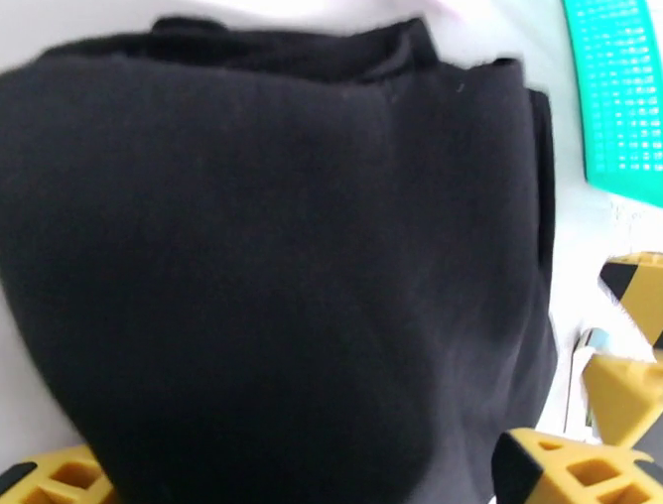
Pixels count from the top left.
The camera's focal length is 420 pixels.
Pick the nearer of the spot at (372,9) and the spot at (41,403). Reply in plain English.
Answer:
Depth-wise, of the spot at (372,9) and the spot at (41,403), the nearer is the spot at (41,403).
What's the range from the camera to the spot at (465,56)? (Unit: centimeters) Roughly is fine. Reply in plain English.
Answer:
The spot at (465,56) appears at a camera distance of 19 centimeters.
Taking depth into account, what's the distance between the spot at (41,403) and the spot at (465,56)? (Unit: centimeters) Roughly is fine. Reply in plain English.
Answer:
The estimated distance from the spot at (465,56) to the spot at (41,403) is 23 centimeters.
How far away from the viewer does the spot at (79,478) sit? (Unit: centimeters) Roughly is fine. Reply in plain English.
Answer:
In this image, the depth of the spot at (79,478) is roughly 7 centimeters.
